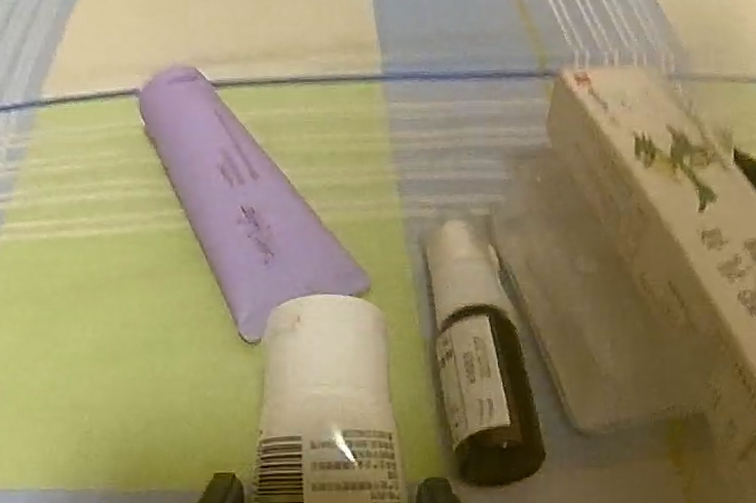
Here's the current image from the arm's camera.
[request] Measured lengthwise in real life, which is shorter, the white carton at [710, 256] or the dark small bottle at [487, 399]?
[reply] dark small bottle
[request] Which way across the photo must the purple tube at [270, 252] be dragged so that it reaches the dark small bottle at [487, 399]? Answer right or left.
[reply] right
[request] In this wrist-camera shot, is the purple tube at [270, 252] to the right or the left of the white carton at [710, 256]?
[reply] left
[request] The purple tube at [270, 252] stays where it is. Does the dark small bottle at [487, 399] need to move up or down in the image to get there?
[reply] up
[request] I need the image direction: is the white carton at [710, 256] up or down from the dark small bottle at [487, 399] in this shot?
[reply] up
